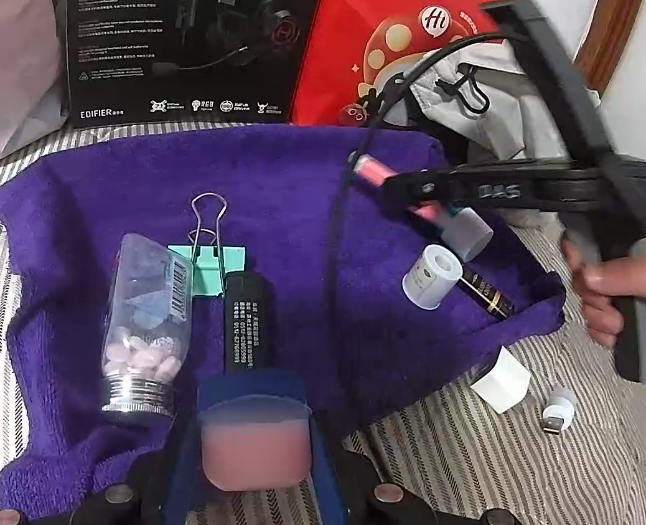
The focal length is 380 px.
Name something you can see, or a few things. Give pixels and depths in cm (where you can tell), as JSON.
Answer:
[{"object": "small white adapter", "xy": [556, 411], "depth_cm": 20.9}, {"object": "teal binder clip", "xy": [212, 262], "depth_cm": 19.2}, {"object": "white charger", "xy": [503, 383], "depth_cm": 19.8}, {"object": "black headset box", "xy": [196, 10], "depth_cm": 25.4}, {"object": "purple towel", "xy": [289, 184], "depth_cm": 28.8}, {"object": "red bag", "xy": [413, 10]}]

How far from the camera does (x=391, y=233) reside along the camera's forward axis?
0.287 m

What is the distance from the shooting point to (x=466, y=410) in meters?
0.204

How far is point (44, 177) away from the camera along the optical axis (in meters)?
0.182

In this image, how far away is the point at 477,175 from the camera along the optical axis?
172 mm

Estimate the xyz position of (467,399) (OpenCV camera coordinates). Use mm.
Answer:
(91, 78, 210)

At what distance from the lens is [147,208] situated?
8.88 inches

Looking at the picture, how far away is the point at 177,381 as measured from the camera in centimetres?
15.6

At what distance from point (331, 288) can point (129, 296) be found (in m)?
0.121

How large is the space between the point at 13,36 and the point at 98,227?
0.543 ft

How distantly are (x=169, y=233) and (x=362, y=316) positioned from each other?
0.125 meters

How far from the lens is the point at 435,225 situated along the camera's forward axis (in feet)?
0.961

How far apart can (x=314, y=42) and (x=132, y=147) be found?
197mm

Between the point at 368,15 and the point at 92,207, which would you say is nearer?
the point at 92,207

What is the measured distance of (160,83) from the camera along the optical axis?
0.951 feet

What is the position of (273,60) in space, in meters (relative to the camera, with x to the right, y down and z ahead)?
(-0.037, -0.188, 0.317)

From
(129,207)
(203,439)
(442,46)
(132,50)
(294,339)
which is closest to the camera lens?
(203,439)

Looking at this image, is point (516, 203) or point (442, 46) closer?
point (516, 203)
